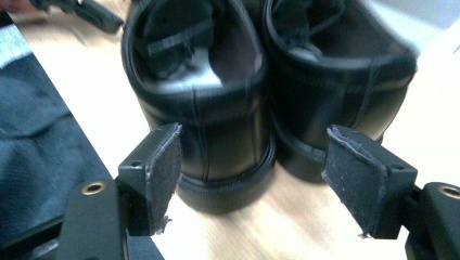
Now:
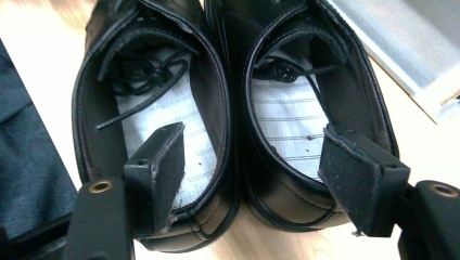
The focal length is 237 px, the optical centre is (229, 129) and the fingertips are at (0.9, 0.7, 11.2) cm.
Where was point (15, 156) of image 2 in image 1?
[45, 164]
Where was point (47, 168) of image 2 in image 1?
[76, 171]
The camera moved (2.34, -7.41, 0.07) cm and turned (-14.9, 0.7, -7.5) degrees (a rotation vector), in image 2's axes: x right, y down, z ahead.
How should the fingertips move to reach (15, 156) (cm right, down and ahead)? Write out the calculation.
Same point in image 1: (45, 164)
Lens distortion: small
Corrected for the turn = (45, 164) rotated by (14.9, -0.7, 7.5) degrees = (40, 77)
Disparity in y = 77 − 156 = -79 px
Pixels from centre = 77 − 129 = -52 px
Depth = (focal length × move down − pixels from centre × move ahead) ÷ disparity = (237 × (-7.41) − (-52) × 0.07) ÷ (-79) = (-1756.17 − (-3.64)) ÷ (-79) = -1752.53 ÷ (-79) = 22.2 cm
Right of the camera ≈ -20.3 cm
Down from the camera ≈ 2.6 cm
From the fingertips = (right, down, depth) − fingertips = (-20.3, 2.6, 22.2) − (0.9, 0.7, 11.2) = (-21.2, 1.9, 11.0) cm
If I closed now, would that point be between the fingertips? no
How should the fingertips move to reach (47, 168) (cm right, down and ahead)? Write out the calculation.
Same point in image 1: (76, 171)
Lens distortion: small
Corrected for the turn = (76, 171) rotated by (14.9, -0.7, 7.5) degrees = (72, 88)
Disparity in y = 88 − 168 = -80 px
Pixels from centre = 88 − 129 = -41 px
Depth = (focal length × move down − pixels from centre × move ahead) ÷ disparity = (237 × (-7.41) − (-41) × 0.07) ÷ (-80) = (-1756.17 − (-2.87)) ÷ (-80) = -1753.3 ÷ (-80) = 21.9 cm
Right of the camera ≈ -17.1 cm
Down from the camera ≈ 3.7 cm
From the fingertips = (right, down, depth) − fingertips = (-17.1, 3.7, 21.9) − (0.9, 0.7, 11.2) = (-18.0, 3.0, 10.7) cm
If I closed now, would that point be between the fingertips? no
